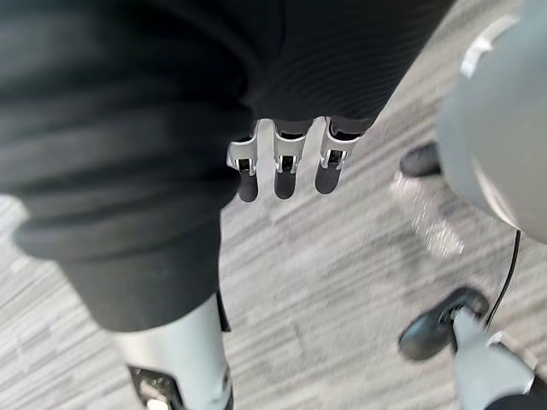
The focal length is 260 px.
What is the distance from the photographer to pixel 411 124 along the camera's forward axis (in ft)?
1.780

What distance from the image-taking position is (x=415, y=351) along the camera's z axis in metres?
0.520

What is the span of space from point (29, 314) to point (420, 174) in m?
1.279

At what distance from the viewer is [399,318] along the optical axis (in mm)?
541

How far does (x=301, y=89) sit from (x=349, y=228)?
524mm

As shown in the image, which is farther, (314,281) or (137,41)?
(314,281)

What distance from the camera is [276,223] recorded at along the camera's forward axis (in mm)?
621

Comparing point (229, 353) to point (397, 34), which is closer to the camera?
point (397, 34)

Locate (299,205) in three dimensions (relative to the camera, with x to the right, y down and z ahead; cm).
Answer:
(7.5, -2.4, 60.5)

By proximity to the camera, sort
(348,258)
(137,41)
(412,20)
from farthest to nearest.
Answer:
1. (348,258)
2. (412,20)
3. (137,41)

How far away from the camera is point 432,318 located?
51.1 centimetres

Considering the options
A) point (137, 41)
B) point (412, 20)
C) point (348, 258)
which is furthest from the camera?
point (348, 258)

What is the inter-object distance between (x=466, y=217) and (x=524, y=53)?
413mm

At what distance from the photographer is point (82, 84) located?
0.125 ft

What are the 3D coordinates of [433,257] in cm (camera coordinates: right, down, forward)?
(33.7, 8.5, 52.6)

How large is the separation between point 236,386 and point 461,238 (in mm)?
610

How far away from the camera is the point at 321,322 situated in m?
0.585

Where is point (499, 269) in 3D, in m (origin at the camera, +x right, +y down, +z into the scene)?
(0.443, 0.102, 0.492)

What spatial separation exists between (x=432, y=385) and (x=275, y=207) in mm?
490

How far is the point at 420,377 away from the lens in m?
0.528

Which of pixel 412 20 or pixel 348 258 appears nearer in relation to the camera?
pixel 412 20

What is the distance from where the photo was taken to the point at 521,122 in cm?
18.6

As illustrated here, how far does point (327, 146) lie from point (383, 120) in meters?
0.495
